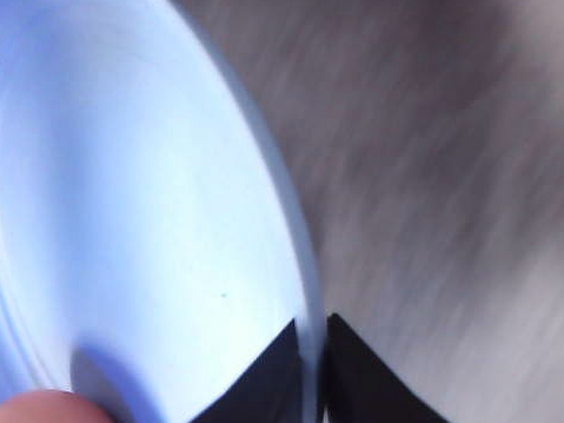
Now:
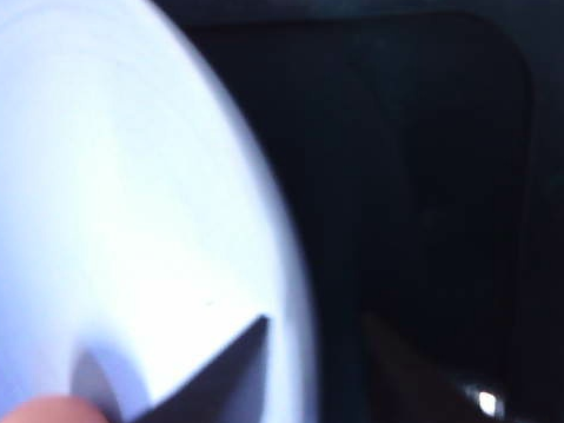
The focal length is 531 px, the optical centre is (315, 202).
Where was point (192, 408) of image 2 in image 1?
on the gripper
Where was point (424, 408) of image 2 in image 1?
on the gripper
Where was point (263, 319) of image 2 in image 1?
on the gripper
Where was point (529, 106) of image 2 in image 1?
out of view
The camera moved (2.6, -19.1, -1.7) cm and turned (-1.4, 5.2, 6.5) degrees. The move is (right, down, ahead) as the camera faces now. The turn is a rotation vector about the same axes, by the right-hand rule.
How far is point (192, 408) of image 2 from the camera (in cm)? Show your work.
In image 1: it moves with the camera, so can't triangulate
Estimated depth ≈ 8.1 cm
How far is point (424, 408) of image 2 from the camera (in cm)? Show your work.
In image 1: it moves with the camera, so can't triangulate
Estimated depth ≈ 8.1 cm
